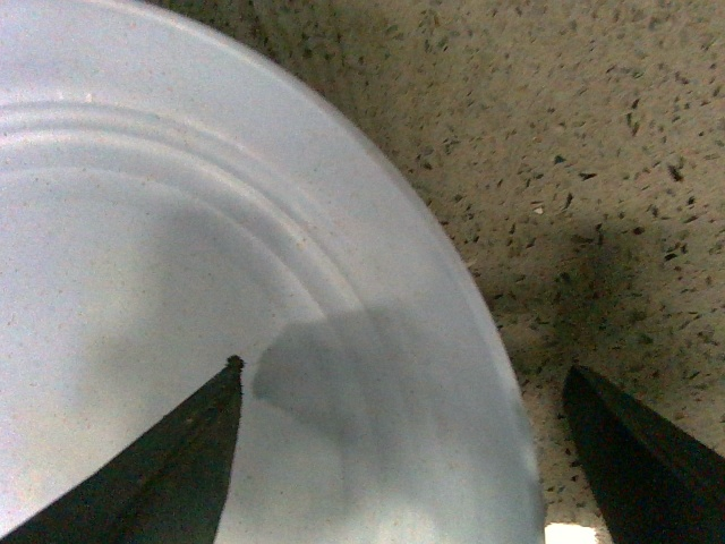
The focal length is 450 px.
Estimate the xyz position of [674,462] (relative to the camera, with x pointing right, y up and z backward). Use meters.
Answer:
(0.048, -0.029, -0.069)

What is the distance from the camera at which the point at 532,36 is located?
0.109 meters

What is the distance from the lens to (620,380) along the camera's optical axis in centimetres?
10.4

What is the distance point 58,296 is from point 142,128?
4.5 centimetres

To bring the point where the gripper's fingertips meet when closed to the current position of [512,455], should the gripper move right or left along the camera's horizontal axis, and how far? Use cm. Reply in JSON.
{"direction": "right", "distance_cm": 2.0}

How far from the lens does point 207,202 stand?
0.345 feet

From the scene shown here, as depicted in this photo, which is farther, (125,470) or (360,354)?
(360,354)

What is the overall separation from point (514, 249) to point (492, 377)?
35 millimetres

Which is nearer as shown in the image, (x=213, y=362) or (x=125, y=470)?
(x=125, y=470)

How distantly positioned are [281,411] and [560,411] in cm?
6.5

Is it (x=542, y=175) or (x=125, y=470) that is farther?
(x=542, y=175)

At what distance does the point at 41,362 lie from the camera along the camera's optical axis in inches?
4.19

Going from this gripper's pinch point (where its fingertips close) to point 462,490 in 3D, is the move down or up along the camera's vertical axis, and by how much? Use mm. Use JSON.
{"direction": "down", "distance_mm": 21}

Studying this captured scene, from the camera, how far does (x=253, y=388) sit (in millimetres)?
105

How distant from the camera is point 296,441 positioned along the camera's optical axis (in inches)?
4.09

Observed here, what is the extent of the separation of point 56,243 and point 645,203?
5.54 inches

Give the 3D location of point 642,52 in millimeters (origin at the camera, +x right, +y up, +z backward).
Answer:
(67, 54, -107)

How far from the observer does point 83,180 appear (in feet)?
0.354

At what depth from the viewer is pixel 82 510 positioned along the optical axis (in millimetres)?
60

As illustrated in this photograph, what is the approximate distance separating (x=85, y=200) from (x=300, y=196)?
5.4 cm

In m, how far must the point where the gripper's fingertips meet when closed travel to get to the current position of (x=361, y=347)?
0.011

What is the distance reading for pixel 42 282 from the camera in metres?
0.107

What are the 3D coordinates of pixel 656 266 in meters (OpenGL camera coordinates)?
(0.069, 0.002, -0.105)

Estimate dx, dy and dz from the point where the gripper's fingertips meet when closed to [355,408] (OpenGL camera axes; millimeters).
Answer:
(-10, -7, -2)
